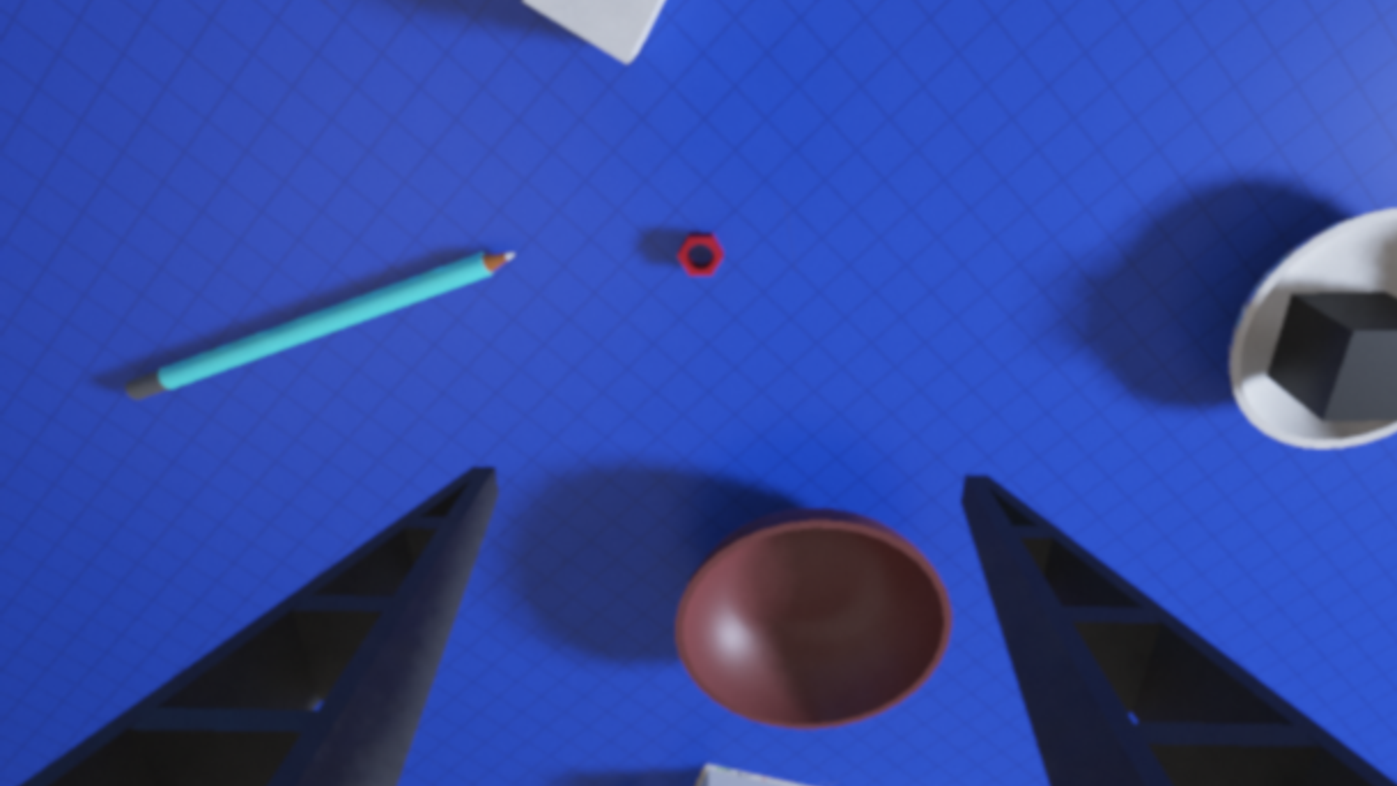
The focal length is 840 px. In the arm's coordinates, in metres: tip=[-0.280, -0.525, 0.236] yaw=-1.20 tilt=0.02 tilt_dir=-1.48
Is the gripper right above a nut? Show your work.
Nut: at (701, 267)
Spot straight below the gripper: (727, 223)
Error right in the picture: about -0.009 m
Error up in the picture: about -0.014 m
Picture right, in the arm's axes = (cos(yaw), sin(yaw)) = (cos(-1.20), sin(-1.20)) = (0.362, -0.932)
Picture up, in the arm's axes = (-sin(yaw), cos(yaw)) = (0.932, 0.362)
Move = error right * picture right + error up * picture up = -0.009 * (0.362, -0.932) + (-0.014) * (0.932, 0.362) = (-0.016, 0.003) m
New position = tip + move = (-0.280, -0.525) + (-0.016, 0.003) = (-0.296, -0.522) m
Distance to move = sqrt((-0.016)^2 + 0.003^2) = 0.016 m
Lined up (within 0.02 m)? 0.016 < 0.02, so yes
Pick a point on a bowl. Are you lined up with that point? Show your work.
Bowl: at (812, 619)
Spot straight below the gripper: (727, 223)
Error right in the picture: about 0.036 m
Error up in the picture: about -0.166 m
Picture right, in the arm's axes = (cos(yaw), sin(yaw)) = (cos(-1.20), sin(-1.20)) = (0.362, -0.932)
Picture up, in the arm's axes = (-sin(yaw), cos(yaw)) = (0.932, 0.362)
Move = error right * picture right + error up * picture up = 0.036 * (0.362, -0.932) + (-0.166) * (0.932, 0.362) = (-0.142, -0.094) m
New position = tip + move = (-0.280, -0.525) + (-0.142, -0.094) = (-0.422, -0.619) m
Distance to move = sqrt((-0.142)^2 + (-0.094)^2) = 0.170 m
Lined up (within 0.02 m)? 0.170 >= 0.02, so no
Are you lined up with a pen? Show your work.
Pen: at (318, 325)
Spot straight below the gripper: (727, 223)
Error right in the picture: about -0.137 m
Error up in the picture: about -0.034 m
Picture right, in the arm's axes = (cos(yaw), sin(yaw)) = (cos(-1.20), sin(-1.20)) = (0.362, -0.932)
Picture up, in the arm's axes = (-sin(yaw), cos(yaw)) = (0.932, 0.362)
Move = error right * picture right + error up * picture up = -0.137 * (0.362, -0.932) + (-0.034) * (0.932, 0.362) = (-0.081, 0.115) m
New position = tip + move = (-0.280, -0.525) + (-0.081, 0.115) = (-0.361, -0.410) m
Distance to move = sqrt((-0.081)^2 + 0.115^2) = 0.141 m
Lined up (within 0.02 m)? 0.141 >= 0.02, so no
